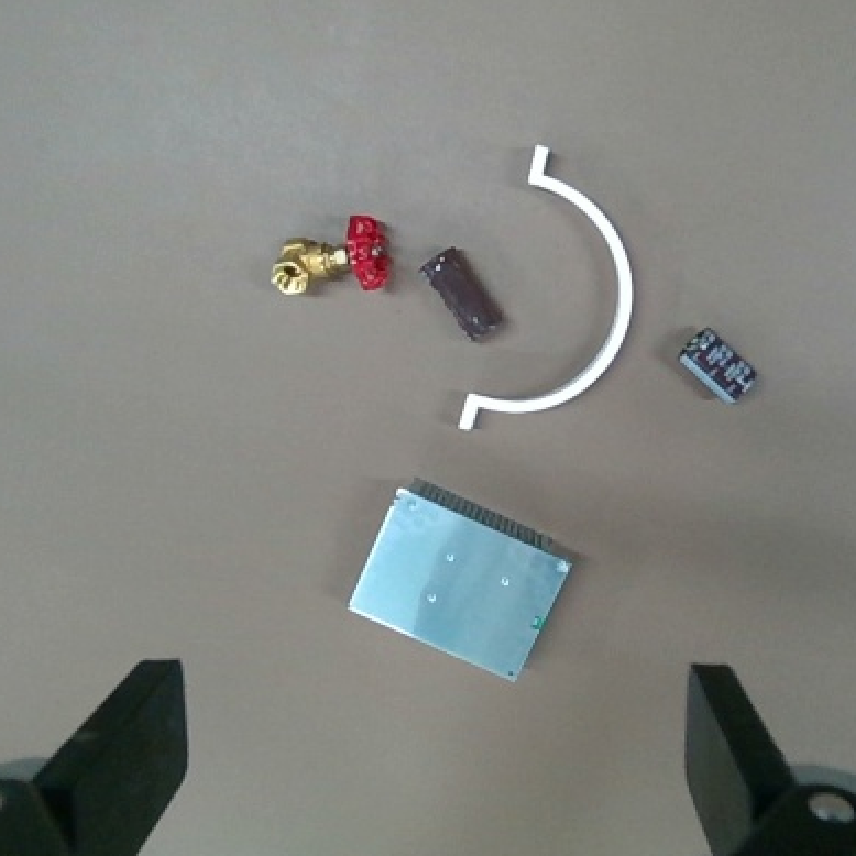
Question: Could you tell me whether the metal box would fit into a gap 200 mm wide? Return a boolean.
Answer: True

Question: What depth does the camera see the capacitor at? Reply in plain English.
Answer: Roughly 577 mm.

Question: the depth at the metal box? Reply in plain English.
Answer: The metal box sits about 594 mm away.

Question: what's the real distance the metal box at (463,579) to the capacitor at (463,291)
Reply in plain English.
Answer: Roughly 199 mm in a straight line.

